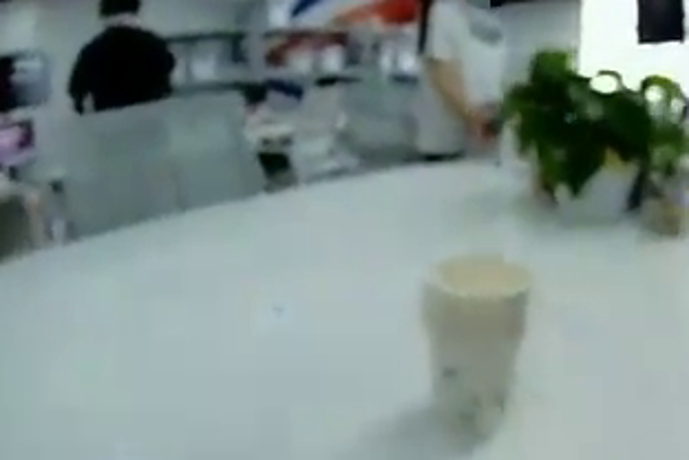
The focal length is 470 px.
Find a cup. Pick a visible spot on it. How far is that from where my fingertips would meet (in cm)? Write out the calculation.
Where the fingertips would meet: at (399, 459), depth ≈ 12.4 cm
Cup: at (478, 293), depth ≈ 26.8 cm
Forward = object depth − fingertip depth = 26.8 − 12.4 = 14.4 cm
Right of the fingertips ≈ 4.2 cm
Down from the fingertips ≈ -4.2 cm
Straight-line distance = √(forward² + right² + down²) = √(14.4² + 4.2² + (-4.2)²) = 15.6 cm
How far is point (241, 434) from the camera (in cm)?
31.5
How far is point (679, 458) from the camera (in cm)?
27.2
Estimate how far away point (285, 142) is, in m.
2.661
